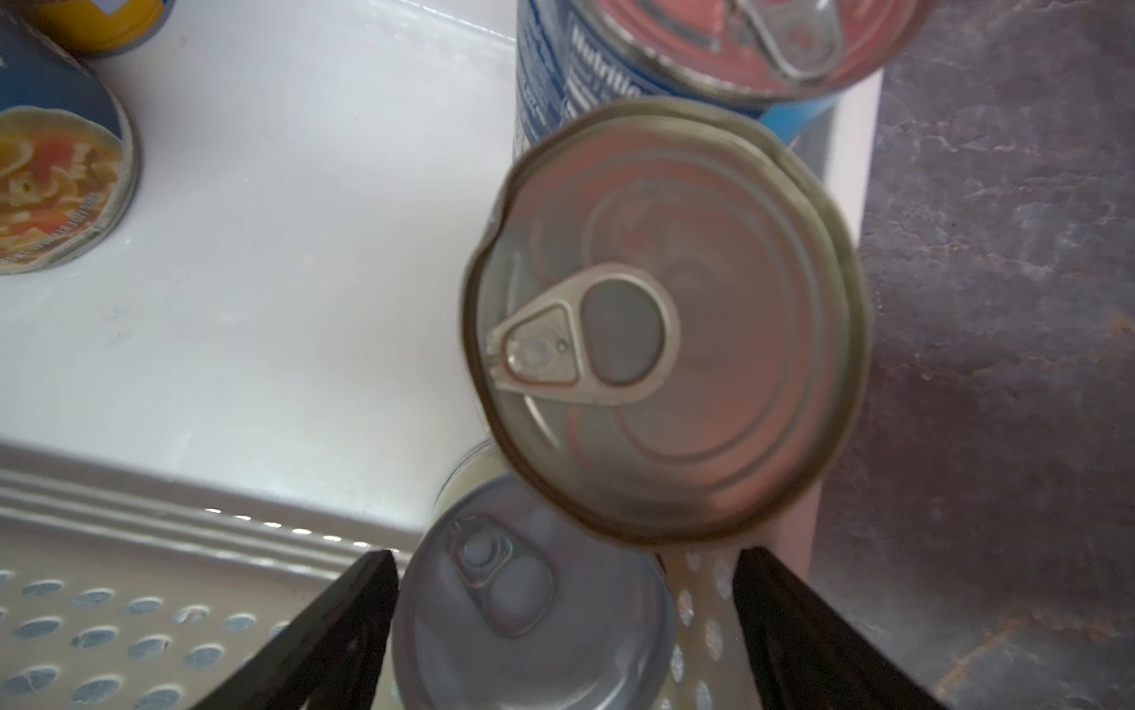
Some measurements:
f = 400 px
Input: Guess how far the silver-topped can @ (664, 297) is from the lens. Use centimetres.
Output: ~7.1 cm.
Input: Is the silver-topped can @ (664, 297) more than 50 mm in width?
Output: Yes.
